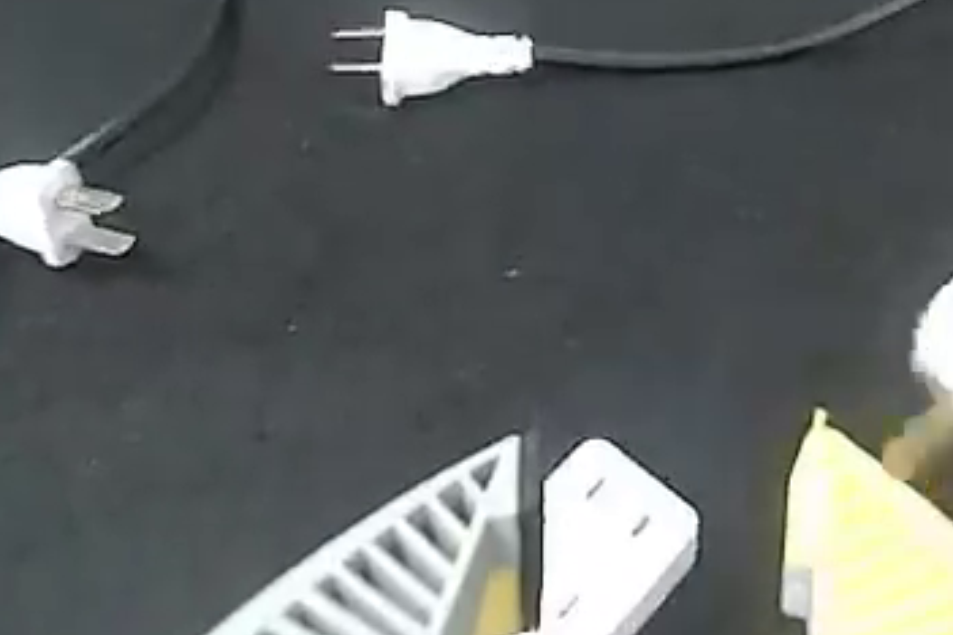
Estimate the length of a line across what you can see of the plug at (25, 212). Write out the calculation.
True size: about 1.9 cm
Edges: (22, 164), (29, 250)
Size in pixels = sqrt((29 - 22)^2 + (250 - 164)^2) = 86 px
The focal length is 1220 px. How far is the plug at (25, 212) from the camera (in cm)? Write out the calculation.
Distance = focal length * true size / size in pixels = 1220 * 1.9 / 86 = 27.0 cm
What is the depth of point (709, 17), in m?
0.340
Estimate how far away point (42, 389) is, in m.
0.247
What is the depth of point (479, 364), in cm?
25.2
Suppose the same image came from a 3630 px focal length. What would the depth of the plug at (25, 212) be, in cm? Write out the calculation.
Distance = focal length * true size / size in pixels = 3630 * 1.9 / 86 = 80.2 cm
